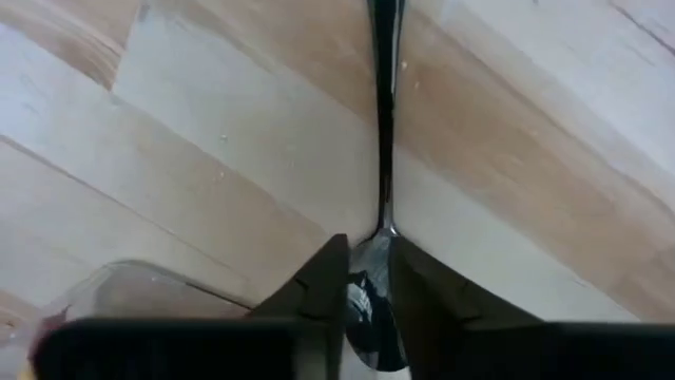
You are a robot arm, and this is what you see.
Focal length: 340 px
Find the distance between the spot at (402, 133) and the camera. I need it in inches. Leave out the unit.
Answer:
4.5
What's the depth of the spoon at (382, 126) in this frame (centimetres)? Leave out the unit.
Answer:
11.5
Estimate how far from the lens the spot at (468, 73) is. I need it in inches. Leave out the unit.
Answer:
4.1
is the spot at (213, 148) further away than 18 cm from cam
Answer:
nope
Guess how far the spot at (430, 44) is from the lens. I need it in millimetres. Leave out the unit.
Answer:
102
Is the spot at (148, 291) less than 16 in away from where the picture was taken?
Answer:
yep
